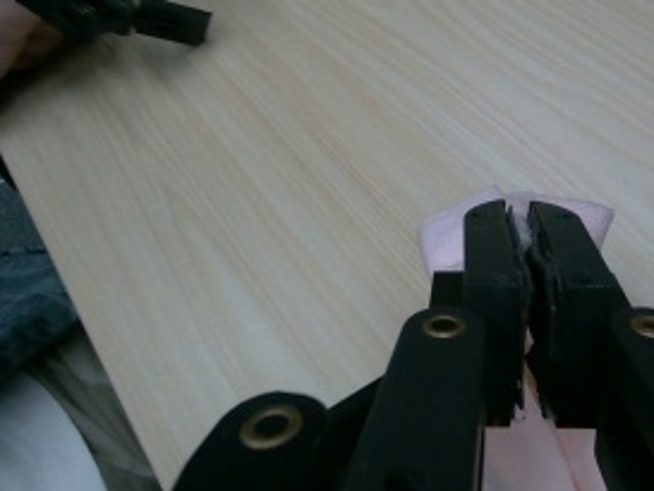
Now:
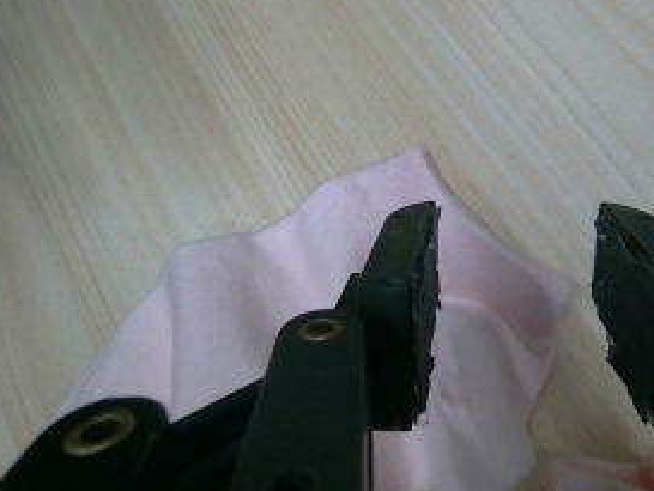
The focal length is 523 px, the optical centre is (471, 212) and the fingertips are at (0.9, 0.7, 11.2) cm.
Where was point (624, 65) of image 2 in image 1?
[544, 110]
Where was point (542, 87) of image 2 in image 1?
[499, 129]
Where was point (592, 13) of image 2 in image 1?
[522, 84]
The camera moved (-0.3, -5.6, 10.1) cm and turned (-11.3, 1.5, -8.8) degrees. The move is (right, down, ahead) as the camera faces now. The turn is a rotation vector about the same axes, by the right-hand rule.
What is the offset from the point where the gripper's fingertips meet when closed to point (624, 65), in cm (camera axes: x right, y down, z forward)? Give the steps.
Same point in image 1: (544, 110)
Lens distortion: small
Corrected for the turn = (544, 110) rotated by (11.3, -1.5, 8.8) degrees = (558, 11)
Parallax in x = 558 - 624 = -66 px
Pixels from centre = 558 - 471 = 87 px
Depth = (focal length * move right - pixels from centre * move ahead) / parallax = (523 * (-0.3) - 87 * 10.1) / (-66) = (-156.9 - 878.7) / (-66) = -1035.6 / (-66) = 15.7 cm
Right of the camera = (x - centre x) * depth / focal length = (624 - 471) * 15.7 / 523 = 4.6 cm
Down from the camera = (y - centre y) * depth / focal length = (65 - 212) * 15.7 / 523 = -4.4 cm
Offset = (right, down, depth) - fingertips = (4.6, -4.4, 15.7) - (0.9, 0.7, 11.2) = (3.7, -5.1, 4.5) cm
Between the fingers? no
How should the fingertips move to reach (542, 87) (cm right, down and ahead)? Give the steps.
Same point in image 1: (499, 129)
Lens distortion: small
Corrected for the turn = (499, 129) rotated by (11.3, -1.5, 8.8) degrees = (508, 24)
Parallax in y = 24 - 87 = -63 px
Pixels from centre = 24 - 212 = -188 px
Depth = (focal length * move down - pixels from centre * move ahead) / parallax = (523 * (-5.6) - (-188) * 10.1) / (-63) = (-2928.8 - (-1898.8)) / (-63) = -1030 / (-63) = 16.3 cm
Right of the camera = (x - centre x) * depth / focal length = (542 - 471) * 16.3 / 523 = 2.2 cm
Down from the camera = (y - centre y) * depth / focal length = (87 - 212) * 16.3 / 523 = -3.9 cm
Offset = (right, down, depth) - fingertips = (2.2, -3.9, 16.3) - (0.9, 0.7, 11.2) = (1.3, -4.6, 5.1) cm
Between the fingers? no
